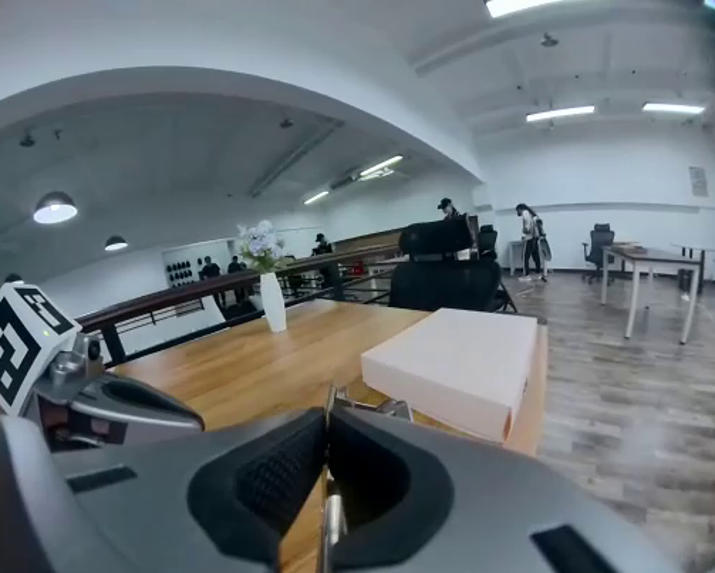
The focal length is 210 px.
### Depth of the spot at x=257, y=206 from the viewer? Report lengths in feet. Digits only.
19.9

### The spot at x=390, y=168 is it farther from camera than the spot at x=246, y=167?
Yes

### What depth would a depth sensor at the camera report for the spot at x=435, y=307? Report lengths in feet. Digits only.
3.0

